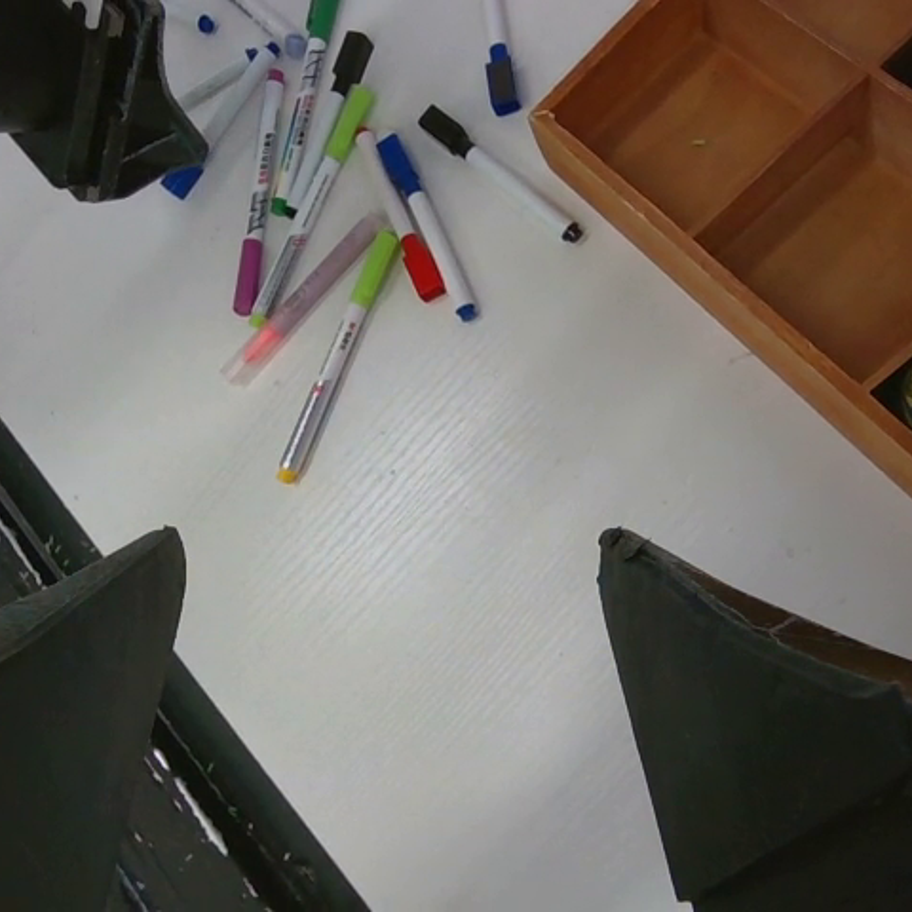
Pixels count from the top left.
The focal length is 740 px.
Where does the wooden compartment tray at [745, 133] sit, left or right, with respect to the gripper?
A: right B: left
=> A
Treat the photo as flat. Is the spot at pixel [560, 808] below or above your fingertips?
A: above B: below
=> B
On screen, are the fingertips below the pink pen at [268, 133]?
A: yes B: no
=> A
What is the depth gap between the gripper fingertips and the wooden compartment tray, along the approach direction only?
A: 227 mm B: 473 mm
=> A
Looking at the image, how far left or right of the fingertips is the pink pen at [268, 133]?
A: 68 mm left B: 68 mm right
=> A
